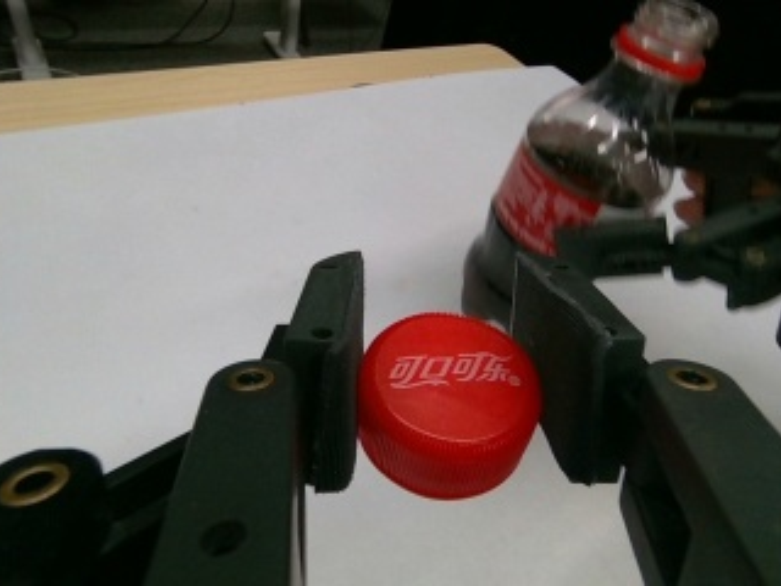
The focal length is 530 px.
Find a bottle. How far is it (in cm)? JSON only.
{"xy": [584, 177], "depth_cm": 21.0}
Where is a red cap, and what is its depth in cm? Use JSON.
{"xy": [450, 401], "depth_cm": 9.0}
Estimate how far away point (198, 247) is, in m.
0.315
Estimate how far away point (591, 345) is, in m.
0.080
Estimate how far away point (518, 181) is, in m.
0.230
